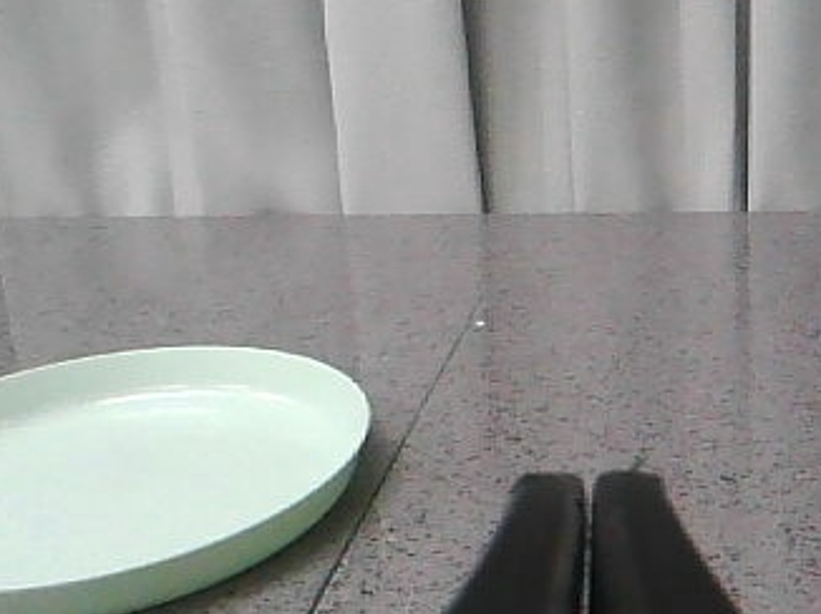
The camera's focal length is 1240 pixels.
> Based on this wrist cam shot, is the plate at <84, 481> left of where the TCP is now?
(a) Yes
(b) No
a
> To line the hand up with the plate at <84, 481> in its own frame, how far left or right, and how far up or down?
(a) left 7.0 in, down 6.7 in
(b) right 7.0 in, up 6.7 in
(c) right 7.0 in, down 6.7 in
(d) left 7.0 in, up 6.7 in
a
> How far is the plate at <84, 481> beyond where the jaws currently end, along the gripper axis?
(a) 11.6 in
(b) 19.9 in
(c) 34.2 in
a
